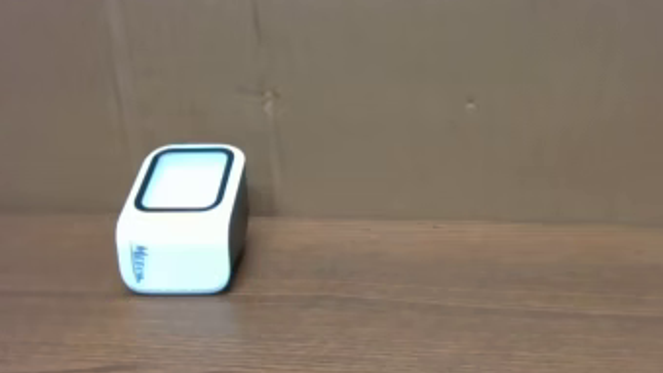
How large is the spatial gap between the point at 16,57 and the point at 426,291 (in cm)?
46.0

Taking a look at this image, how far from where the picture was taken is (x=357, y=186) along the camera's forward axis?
635 mm

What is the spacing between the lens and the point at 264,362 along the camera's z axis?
422 millimetres

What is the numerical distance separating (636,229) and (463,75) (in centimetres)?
22.3

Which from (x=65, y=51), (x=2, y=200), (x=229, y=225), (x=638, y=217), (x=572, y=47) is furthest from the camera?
(x=2, y=200)

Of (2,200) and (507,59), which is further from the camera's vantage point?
(2,200)

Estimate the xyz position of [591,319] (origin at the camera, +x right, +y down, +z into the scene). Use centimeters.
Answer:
(19.2, 9.7, 44.6)

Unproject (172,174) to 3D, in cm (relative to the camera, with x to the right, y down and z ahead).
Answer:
(-13.2, -0.9, 54.8)

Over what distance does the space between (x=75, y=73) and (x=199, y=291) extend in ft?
0.91

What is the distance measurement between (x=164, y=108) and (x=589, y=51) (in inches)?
15.83

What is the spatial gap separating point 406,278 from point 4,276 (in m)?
0.35

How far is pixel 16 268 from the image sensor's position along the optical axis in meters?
0.57

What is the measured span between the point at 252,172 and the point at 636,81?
0.37 m

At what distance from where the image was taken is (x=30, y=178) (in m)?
0.69

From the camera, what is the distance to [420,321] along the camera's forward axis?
45.7cm

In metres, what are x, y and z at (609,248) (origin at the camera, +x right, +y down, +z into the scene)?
(0.251, 0.056, 0.549)

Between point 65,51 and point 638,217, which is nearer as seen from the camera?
point 638,217

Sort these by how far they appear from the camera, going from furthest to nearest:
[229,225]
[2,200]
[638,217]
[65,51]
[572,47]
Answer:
[2,200], [65,51], [638,217], [572,47], [229,225]

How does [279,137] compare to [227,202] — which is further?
[279,137]

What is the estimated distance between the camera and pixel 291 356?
1.401 feet

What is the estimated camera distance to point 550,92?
0.57 m

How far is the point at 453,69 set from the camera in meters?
0.58

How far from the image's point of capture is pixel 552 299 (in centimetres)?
47.5
